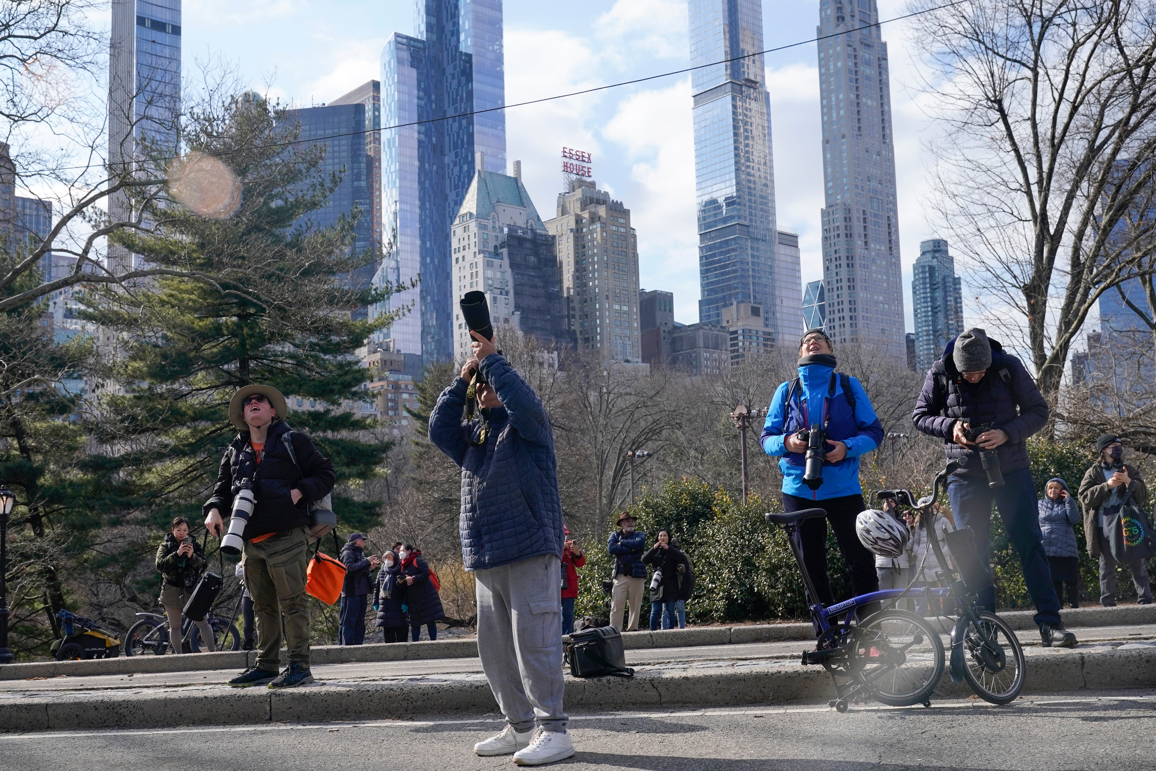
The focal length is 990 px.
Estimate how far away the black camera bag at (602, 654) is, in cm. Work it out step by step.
Opposite edges: (562, 636), (633, 673)
Actual span ≈ 45.6 cm
Apparent span = sqrt((633 - 562)^2 + (673 - 636)^2) = 80 px
Depth = focal length * actual span / apparent span = 990 * 45.6 / 80 = 564.3 cm
